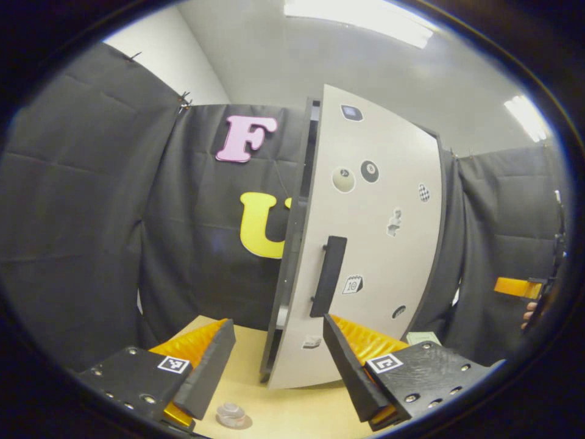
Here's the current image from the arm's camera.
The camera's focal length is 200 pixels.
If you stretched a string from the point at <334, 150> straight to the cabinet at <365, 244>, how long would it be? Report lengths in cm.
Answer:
22.3
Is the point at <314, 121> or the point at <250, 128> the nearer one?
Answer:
point at <314, 121>
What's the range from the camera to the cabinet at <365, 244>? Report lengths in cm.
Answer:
37.1
